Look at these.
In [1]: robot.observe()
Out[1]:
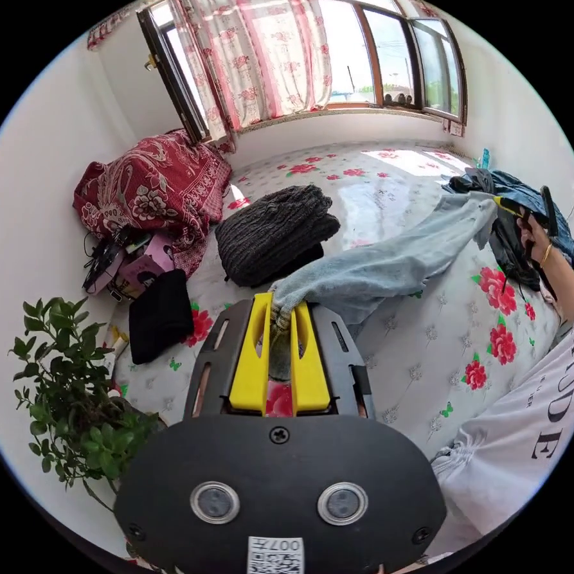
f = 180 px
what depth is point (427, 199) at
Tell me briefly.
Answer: The depth of point (427, 199) is 71.2 centimeters.
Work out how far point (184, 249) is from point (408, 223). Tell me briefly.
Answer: Between point (184, 249) and point (408, 223), the distance is 99.0 centimeters.
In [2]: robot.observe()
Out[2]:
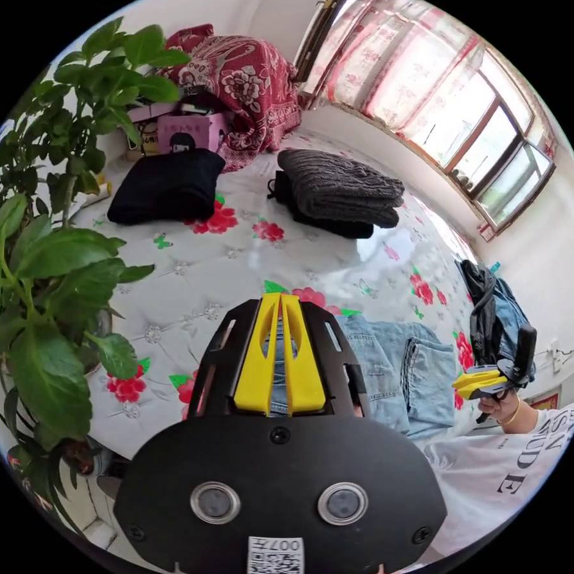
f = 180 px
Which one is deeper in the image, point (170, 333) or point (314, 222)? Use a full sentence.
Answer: Of point (314, 222) and point (170, 333), the one with the larger depth is point (314, 222).
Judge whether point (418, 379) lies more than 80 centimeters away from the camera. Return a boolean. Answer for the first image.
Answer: False
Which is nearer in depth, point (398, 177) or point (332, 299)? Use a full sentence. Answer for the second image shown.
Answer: Weighing point (398, 177) against point (332, 299) for camera distance, the nearer is point (332, 299).
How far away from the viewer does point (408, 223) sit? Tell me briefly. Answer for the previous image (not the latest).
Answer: The camera is separated from point (408, 223) by 63.7 centimeters.
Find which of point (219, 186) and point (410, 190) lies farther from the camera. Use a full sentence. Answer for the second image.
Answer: Between point (219, 186) and point (410, 190), the object deeper in the scene is point (410, 190).
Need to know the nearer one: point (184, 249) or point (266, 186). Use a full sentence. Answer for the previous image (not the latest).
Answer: Of point (184, 249) and point (266, 186), the lower depth value goes to point (184, 249).
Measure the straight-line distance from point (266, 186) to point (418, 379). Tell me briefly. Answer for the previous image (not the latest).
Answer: The straight-line distance between point (266, 186) and point (418, 379) is 125.6 centimeters.
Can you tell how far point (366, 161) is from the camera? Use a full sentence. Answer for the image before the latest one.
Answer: The distance between the camera and point (366, 161) comes out to 108.3 centimeters.
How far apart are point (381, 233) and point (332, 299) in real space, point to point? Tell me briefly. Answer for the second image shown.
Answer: The straight-line distance between point (381, 233) and point (332, 299) is 47.2 centimeters.
